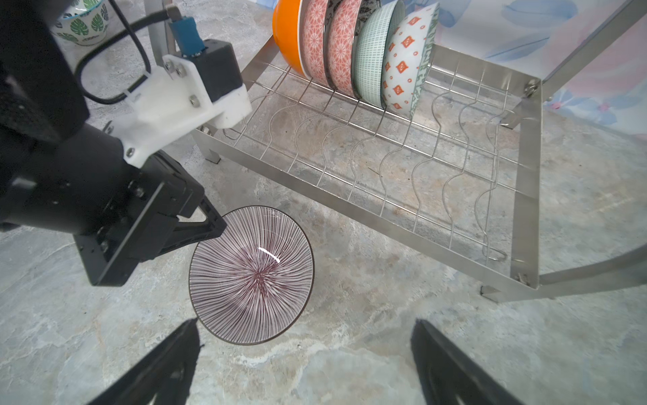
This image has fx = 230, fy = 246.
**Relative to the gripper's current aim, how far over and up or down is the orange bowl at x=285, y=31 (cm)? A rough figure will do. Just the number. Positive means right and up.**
(-2, 14)

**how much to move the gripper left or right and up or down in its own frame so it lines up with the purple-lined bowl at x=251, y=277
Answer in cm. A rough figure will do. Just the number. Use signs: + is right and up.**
(-6, -9)

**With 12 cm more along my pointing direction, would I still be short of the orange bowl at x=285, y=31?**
Yes

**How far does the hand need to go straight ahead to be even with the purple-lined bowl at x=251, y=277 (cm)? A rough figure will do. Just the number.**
12

